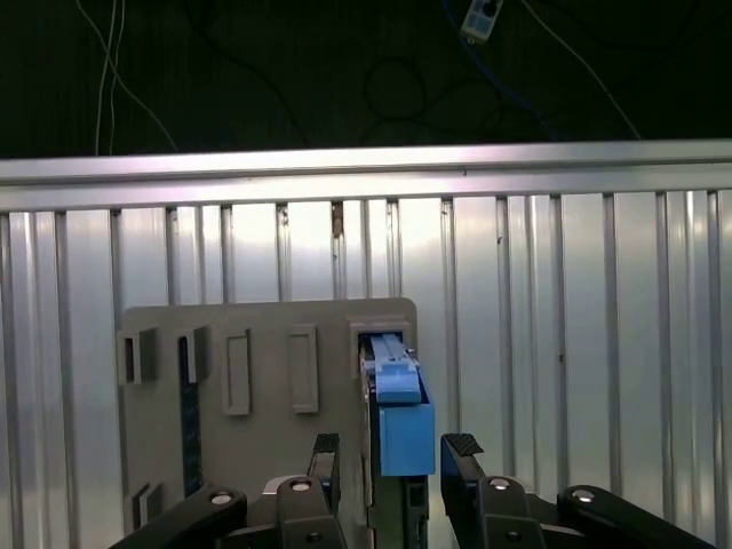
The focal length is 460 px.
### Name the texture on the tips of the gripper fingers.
A fine raised grid

### Estimate depth: the ribbed metal table located at [571, 343]. Use centimetres. Answer in a sentence.
The range from the camera to the ribbed metal table located at [571, 343] is 33.2 centimetres.

### Which is further into the scene, the grey fixture located at [268, 355] or the spot at pixel [406, 424]? Answer in a sentence.
In this photo, of the grey fixture located at [268, 355] and the spot at pixel [406, 424], the more distant one is the grey fixture located at [268, 355].

### Range to the spot at pixel [487, 316], in centimetres? Answer in a sentence.
The spot at pixel [487, 316] lies at roughly 33.1 centimetres from the camera.

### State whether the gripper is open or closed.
Open

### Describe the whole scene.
A black two-fingered gripper reaches in from the bottom of the view, with its fingers on either side of a blue plastic part plugged into a grey panel. The panel has several rectangular slots and raised frames and rests on a ribbed, silvery metal surface. Beyond the metal edge is a dark area with a few loose cables.

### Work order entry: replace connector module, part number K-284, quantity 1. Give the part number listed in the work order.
The part number is K-284.

